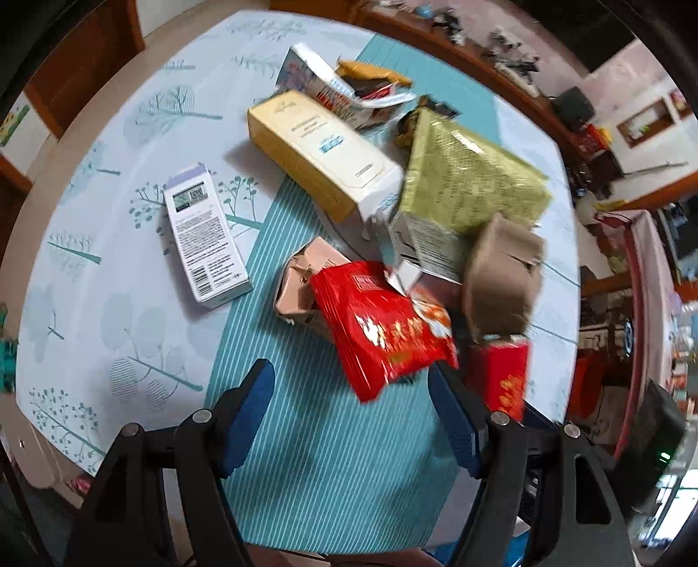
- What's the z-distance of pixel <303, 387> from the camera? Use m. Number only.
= 0.163
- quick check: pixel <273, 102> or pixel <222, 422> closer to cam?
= pixel <222, 422>
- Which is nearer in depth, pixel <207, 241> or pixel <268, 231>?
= pixel <207, 241>
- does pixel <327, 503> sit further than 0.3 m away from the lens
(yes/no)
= no
